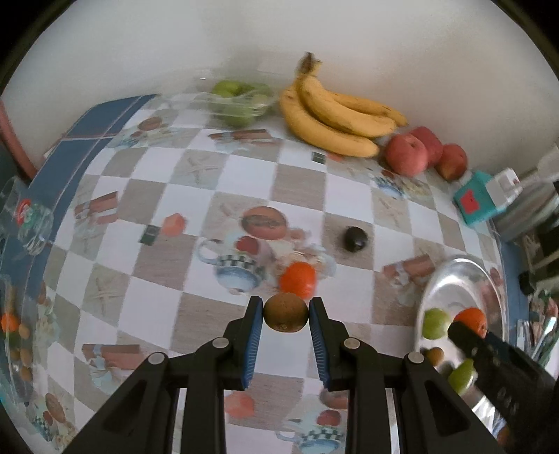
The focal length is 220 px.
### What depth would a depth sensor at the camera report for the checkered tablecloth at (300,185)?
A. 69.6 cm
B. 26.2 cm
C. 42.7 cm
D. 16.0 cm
B.

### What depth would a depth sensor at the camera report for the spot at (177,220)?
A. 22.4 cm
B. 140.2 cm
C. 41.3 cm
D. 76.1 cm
A.

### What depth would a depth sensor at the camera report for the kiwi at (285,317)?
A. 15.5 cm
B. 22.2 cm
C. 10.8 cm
C.

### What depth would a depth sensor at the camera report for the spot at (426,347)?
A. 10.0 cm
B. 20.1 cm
B.

